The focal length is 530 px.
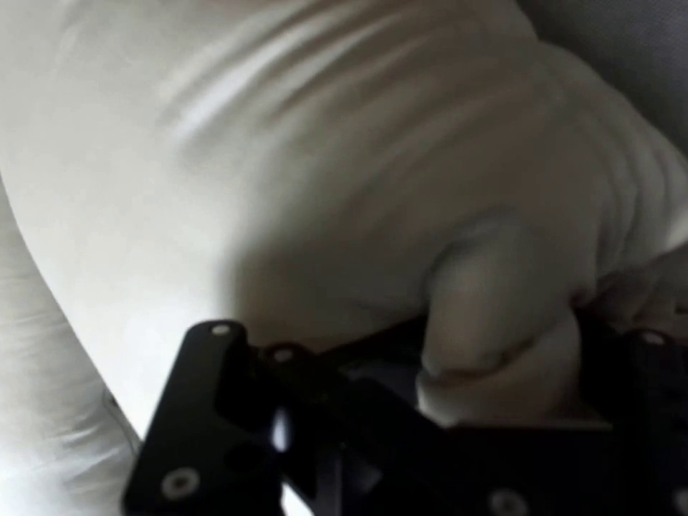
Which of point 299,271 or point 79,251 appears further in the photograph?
point 79,251

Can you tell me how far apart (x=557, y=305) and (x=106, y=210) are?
153 millimetres

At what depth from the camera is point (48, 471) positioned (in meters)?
0.405

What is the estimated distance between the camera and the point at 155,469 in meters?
0.083

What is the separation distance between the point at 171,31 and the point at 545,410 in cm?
13.3

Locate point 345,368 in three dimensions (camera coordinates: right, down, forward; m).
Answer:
(0.000, 0.025, 0.119)

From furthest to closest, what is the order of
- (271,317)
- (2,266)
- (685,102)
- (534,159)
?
(2,266) → (685,102) → (271,317) → (534,159)

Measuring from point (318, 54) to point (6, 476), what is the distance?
426mm

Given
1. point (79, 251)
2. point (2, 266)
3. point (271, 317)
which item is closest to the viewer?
point (271, 317)

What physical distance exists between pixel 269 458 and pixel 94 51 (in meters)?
0.140

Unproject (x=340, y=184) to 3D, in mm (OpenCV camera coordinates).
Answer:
(-1, -17, 122)

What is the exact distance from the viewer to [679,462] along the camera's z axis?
0.244ft

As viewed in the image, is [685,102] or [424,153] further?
[685,102]

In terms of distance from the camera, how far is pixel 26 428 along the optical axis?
15.68 inches

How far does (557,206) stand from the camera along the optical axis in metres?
0.113

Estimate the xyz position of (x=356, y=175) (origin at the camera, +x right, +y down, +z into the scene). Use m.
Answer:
(0.003, -0.019, 0.120)

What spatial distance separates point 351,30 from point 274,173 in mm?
38

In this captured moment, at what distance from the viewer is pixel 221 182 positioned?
0.141 metres

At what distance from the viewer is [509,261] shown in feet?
0.370

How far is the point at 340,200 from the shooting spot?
0.401 ft

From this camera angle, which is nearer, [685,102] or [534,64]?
[534,64]

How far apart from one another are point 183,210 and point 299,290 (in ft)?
0.152

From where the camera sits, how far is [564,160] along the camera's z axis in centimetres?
11.5
